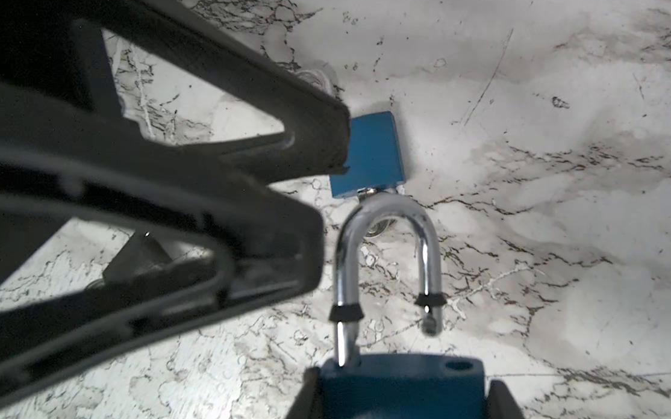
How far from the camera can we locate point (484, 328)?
0.18 meters

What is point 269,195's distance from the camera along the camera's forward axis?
0.209ft

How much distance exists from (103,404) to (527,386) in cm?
21.6

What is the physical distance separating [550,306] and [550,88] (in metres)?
0.10

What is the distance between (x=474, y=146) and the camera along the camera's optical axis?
7.59 inches

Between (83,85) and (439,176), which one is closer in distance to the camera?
(83,85)

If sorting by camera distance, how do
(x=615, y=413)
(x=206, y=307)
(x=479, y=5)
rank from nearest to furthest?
(x=206, y=307) < (x=615, y=413) < (x=479, y=5)

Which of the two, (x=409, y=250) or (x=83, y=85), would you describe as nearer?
(x=83, y=85)

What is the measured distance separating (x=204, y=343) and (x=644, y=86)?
9.93 inches

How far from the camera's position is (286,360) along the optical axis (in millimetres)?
215

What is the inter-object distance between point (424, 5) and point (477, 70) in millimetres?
46

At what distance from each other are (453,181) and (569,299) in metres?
0.07

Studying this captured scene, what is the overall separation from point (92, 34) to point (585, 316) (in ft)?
0.65

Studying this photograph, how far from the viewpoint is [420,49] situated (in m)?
0.21

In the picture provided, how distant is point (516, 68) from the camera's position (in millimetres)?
189

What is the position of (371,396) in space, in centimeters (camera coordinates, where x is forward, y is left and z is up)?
(8.8, -0.8, -3.6)

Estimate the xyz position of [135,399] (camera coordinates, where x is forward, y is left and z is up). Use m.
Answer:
(0.241, 0.099, -0.090)

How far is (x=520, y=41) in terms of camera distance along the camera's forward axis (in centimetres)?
19.0

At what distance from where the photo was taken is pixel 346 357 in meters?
0.10

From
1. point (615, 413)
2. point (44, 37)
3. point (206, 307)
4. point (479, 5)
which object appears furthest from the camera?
point (479, 5)

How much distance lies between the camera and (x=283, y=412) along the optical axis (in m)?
0.21

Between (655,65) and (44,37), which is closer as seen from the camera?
(44,37)

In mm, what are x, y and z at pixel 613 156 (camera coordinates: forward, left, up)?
(170, -132, 23)
